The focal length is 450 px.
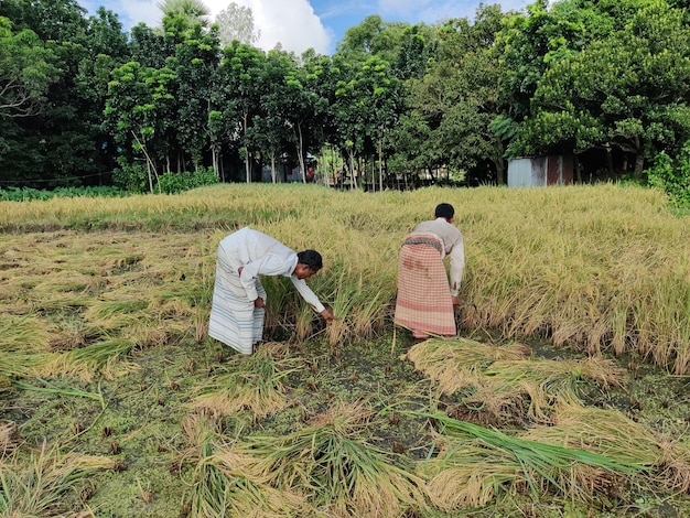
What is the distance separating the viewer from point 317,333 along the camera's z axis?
3.05 m

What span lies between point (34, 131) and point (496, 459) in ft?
62.3

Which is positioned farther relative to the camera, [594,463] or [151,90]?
[151,90]

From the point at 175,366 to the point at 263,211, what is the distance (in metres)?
4.80

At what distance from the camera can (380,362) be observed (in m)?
2.79

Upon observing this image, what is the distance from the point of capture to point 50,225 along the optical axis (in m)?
7.04

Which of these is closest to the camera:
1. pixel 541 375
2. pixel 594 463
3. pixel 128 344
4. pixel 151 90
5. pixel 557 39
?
pixel 594 463

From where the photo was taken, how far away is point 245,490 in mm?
1643

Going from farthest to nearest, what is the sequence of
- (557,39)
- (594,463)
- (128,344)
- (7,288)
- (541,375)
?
(557,39) → (7,288) → (128,344) → (541,375) → (594,463)

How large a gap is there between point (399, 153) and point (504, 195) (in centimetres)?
882

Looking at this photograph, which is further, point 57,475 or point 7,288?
point 7,288

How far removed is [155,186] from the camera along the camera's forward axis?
661 inches

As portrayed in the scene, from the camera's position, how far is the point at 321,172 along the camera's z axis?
81.1ft

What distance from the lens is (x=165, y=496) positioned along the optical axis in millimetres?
1669

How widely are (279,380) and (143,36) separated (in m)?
19.7

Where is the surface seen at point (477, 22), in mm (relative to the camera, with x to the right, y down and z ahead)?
(4243, -7554, 14422)

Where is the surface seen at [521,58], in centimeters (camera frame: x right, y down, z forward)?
(467, -528, 1191)

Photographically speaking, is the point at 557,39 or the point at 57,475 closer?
the point at 57,475

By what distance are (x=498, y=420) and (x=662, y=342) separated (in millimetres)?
1259

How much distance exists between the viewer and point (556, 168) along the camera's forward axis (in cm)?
1182

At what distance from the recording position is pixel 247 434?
6.68 ft

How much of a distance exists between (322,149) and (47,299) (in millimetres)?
16637

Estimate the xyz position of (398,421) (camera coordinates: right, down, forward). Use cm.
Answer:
(25, 76, 211)
